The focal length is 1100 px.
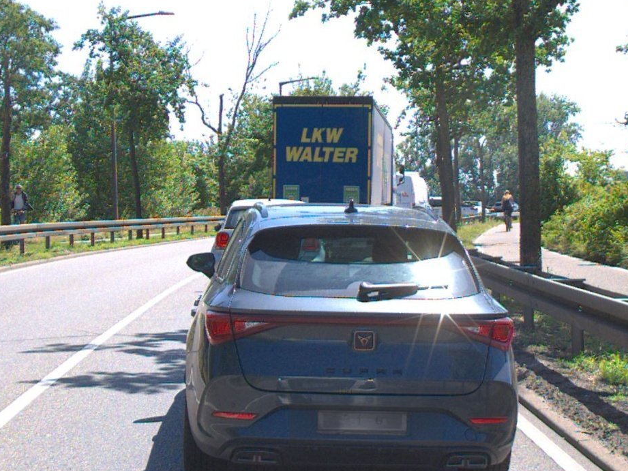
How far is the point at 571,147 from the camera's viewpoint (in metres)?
41.6

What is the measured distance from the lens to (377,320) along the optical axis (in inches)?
195

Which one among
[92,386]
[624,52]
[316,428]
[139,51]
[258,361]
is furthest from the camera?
[139,51]

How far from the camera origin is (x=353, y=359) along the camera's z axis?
16.2 ft

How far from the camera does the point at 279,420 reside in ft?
15.9

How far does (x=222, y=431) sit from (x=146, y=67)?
34.0 meters

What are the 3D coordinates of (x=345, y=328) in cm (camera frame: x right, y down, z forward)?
(14, 39, 491)

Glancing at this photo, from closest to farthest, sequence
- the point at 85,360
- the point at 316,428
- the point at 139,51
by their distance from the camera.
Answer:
the point at 316,428 < the point at 85,360 < the point at 139,51

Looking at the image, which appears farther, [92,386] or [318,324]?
[92,386]

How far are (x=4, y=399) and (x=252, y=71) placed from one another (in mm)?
43652

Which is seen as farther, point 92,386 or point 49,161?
point 49,161

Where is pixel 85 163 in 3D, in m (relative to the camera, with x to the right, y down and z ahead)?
(-10.77, -3.25, 51.40)

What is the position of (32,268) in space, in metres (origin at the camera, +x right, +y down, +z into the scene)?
(-5.73, 0.65, 22.19)

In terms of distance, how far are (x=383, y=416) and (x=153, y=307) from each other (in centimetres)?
1054

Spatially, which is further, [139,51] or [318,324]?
[139,51]

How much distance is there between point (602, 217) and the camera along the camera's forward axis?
80.2 ft

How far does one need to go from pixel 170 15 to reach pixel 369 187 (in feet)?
66.2

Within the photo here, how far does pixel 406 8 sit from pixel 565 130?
12.4 meters

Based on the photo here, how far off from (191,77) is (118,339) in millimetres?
37893

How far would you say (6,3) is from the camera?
61958 millimetres

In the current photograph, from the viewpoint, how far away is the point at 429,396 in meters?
4.94

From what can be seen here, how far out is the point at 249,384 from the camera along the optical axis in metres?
5.10

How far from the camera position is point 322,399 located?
4.84 meters
